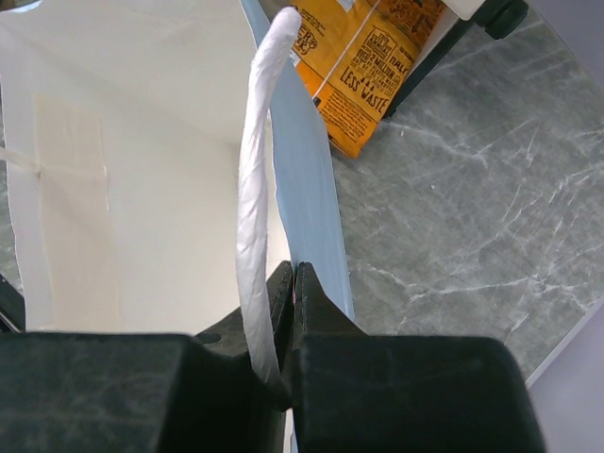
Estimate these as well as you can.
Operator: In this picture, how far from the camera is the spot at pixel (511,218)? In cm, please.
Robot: roughly 47.8 centimetres
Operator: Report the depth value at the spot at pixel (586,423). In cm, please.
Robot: roughly 43.4 centimetres
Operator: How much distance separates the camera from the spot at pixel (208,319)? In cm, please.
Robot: roughly 28.6 centimetres
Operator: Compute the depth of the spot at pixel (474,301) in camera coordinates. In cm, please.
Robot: roughly 46.7 centimetres
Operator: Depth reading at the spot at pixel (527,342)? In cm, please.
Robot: roughly 47.6 centimetres
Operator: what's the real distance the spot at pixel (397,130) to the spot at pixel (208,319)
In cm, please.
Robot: roughly 31.9 centimetres
